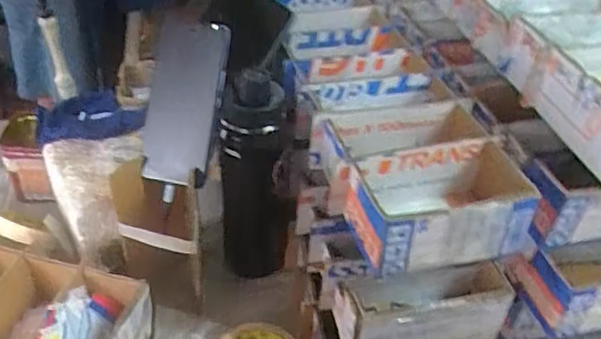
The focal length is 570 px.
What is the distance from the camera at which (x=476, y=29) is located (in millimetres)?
672

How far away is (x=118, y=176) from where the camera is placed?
23.65 inches

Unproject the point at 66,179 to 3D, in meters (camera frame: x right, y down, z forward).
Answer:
(-0.284, 0.012, 0.689)

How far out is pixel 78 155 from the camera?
2.428 ft

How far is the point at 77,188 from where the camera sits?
682 millimetres

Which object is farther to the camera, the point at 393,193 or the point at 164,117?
the point at 164,117

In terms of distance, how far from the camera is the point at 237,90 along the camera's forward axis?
55.8 centimetres

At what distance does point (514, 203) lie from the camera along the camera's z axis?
0.501 metres

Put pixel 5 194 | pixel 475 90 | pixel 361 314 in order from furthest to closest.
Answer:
pixel 5 194
pixel 475 90
pixel 361 314

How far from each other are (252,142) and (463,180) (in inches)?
9.09

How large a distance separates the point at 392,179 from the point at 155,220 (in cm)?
25.1

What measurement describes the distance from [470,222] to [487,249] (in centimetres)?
5.0

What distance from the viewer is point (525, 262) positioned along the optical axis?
1.935 feet

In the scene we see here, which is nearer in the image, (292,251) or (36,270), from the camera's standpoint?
(36,270)

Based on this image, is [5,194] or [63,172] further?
[5,194]

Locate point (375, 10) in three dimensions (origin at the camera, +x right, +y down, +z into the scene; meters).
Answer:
(0.108, -0.229, 0.822)

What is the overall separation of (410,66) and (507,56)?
0.145 metres

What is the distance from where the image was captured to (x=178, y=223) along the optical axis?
0.595 m

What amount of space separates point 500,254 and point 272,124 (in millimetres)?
257

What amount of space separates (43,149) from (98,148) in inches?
3.06

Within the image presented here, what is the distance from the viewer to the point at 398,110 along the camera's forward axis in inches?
24.31

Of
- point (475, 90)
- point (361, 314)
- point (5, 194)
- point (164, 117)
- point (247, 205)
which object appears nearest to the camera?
point (361, 314)

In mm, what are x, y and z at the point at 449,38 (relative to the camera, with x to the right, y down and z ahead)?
(195, -171, 745)
